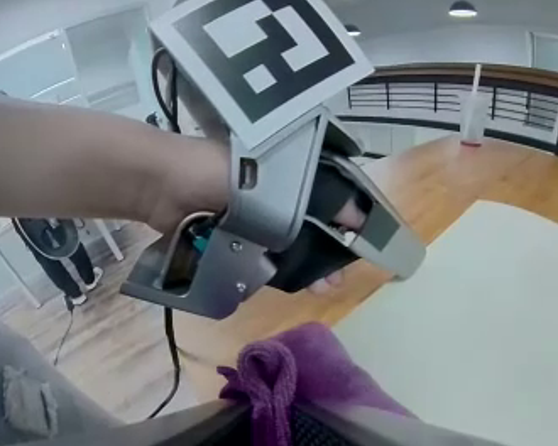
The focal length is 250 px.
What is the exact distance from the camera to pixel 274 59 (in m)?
0.084

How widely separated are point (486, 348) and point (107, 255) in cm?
324.6

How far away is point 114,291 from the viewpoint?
194.6 cm

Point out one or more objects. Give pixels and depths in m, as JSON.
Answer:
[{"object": "cloth", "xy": [271, 426], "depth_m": 0.082}]

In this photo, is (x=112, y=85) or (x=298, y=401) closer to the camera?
(x=298, y=401)

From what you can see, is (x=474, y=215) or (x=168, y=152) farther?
(x=474, y=215)

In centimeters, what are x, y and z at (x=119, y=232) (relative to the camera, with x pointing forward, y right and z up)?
(314.6, -214.5, -5.6)

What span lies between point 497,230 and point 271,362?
0.768 feet

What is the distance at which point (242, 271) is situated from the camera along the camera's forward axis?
4.70 inches

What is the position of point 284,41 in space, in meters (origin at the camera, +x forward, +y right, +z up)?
(0.084, 0.002, 0.064)

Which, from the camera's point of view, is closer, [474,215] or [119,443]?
[119,443]

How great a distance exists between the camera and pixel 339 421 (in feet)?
0.225

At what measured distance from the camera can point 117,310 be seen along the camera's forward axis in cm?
170.2

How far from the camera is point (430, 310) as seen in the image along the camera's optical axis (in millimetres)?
140

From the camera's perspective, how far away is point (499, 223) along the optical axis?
20.5 centimetres

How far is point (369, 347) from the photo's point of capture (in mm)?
126

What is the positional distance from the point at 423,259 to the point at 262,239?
0.139 meters

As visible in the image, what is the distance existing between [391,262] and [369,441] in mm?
113
